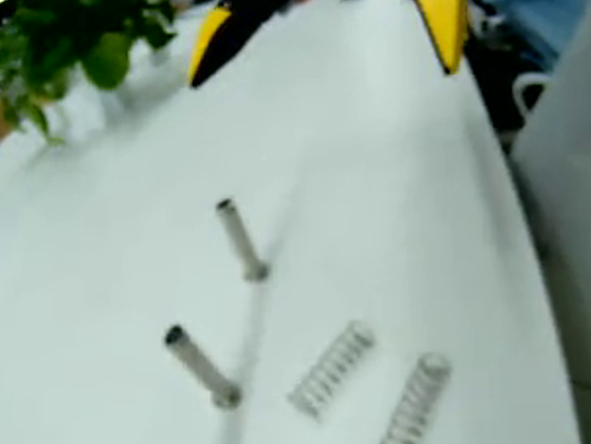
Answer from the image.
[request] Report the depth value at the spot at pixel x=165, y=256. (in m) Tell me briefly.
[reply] 0.317 m, roughly.
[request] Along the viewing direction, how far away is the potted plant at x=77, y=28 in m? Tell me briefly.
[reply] Around 0.501 m.
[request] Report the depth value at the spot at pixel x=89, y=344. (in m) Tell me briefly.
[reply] It's 0.268 m away.
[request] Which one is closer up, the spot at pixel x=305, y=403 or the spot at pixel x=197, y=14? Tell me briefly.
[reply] The spot at pixel x=305, y=403 is nearer the lens.
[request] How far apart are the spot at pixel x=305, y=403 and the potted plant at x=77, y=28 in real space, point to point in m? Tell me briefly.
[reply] About 0.586 m apart.
